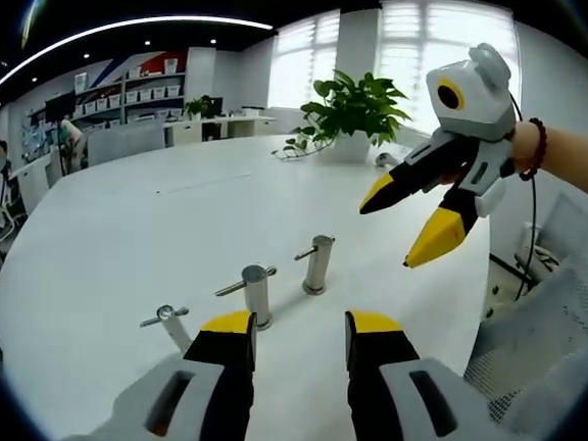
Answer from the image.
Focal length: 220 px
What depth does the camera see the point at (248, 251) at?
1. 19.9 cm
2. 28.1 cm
2. 28.1 cm
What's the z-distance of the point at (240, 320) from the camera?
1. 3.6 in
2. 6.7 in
1. 3.6 in
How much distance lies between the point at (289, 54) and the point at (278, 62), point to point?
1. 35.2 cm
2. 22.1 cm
1. 35.2 cm
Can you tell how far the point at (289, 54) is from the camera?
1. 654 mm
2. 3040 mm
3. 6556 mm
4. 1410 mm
2. 3040 mm
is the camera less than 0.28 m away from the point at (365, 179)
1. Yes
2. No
2. No
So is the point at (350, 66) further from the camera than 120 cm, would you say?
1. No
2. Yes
2. Yes
